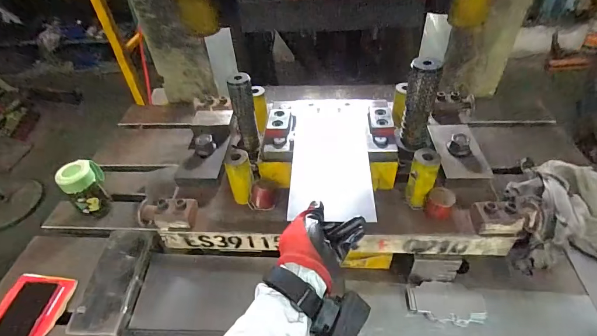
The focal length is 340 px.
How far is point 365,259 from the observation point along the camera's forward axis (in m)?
0.616

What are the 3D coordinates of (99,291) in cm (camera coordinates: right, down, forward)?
(-28.6, 17.7, 48.7)

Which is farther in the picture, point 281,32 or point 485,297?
point 281,32

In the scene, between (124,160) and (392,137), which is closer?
(392,137)

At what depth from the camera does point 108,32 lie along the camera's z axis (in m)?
1.085

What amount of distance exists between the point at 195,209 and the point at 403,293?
38.6 centimetres

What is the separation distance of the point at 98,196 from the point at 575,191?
1.012 metres

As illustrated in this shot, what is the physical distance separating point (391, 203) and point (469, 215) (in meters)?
0.123

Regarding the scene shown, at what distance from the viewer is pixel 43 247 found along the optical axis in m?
0.702

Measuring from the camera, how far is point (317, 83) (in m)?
2.786

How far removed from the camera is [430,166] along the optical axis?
1.695 feet

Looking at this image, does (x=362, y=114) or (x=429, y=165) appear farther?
(x=362, y=114)

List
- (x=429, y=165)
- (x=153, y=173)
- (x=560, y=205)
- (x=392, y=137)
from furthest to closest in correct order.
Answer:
(x=153, y=173), (x=560, y=205), (x=392, y=137), (x=429, y=165)

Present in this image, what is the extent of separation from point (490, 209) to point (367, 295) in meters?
0.241

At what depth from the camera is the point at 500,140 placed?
37.20 inches

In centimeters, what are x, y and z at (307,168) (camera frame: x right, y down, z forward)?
(1.4, 0.1, 53.4)

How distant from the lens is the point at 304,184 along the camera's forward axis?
50.8cm

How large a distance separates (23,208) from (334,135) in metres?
2.438

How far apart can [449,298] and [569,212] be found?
28.5 cm

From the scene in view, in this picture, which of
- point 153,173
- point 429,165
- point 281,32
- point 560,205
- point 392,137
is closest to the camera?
point 429,165

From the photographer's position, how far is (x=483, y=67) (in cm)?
95.4

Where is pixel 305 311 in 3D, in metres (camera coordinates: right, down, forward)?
(0.007, 0.139, 0.328)

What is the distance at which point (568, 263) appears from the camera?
0.622 meters
